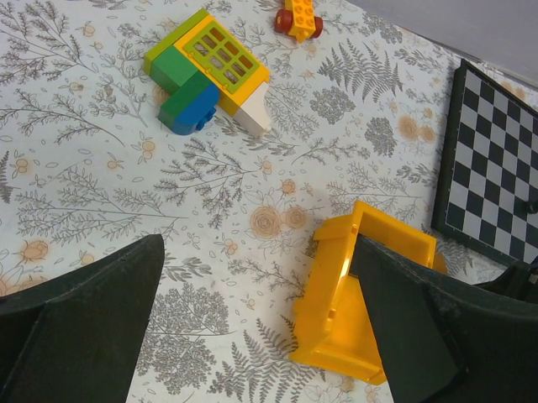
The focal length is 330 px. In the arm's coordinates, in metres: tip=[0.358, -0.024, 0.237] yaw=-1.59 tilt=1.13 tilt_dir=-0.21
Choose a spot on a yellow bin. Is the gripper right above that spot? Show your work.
Yellow bin: at (324, 346)
Where the gripper would land: (179, 262)
Gap right in the image ≈ 0.153 m
Gap up in the image ≈ -0.087 m
Image right, in the arm's axes = (cos(yaw), sin(yaw)) = (cos(-1.59), sin(-1.59)) = (-0.019, -1.000)
Image up, in the arm's axes = (-sin(yaw), cos(yaw)) = (1.000, -0.019)
Move = gap right × image right + gap up × image up = 0.153 × (-0.019, -1.000) + (-0.087) × (1.000, -0.019) = (-0.090, -0.151) m
Goal = tip + move = (0.358, -0.024) + (-0.090, -0.151) = (0.268, -0.175) m
Length of the move = √((-0.090)² + (-0.151)²) = 0.176 m
Lined up (within 0.02 m)? 0.176 ≥ 0.02, so no
